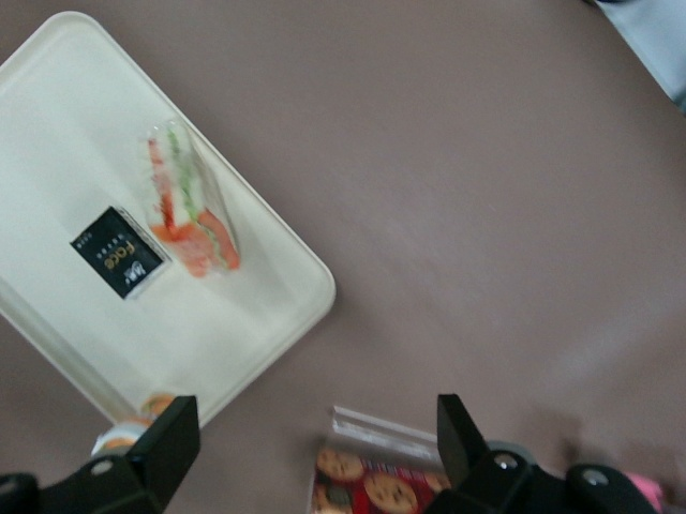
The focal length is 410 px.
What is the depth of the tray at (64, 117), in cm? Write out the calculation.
Actual size ≈ 27.3 cm
Edges: (15, 328), (211, 144)
Apparent size = √((211 - 15)² + (328 - 144)²) = 269 px
Distance from the camera = focal length · actual size / apparent size = 410 · 27.3 / 269 = 41.6 cm
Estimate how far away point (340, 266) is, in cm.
41.6
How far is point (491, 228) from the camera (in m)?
0.415
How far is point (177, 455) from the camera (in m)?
0.124
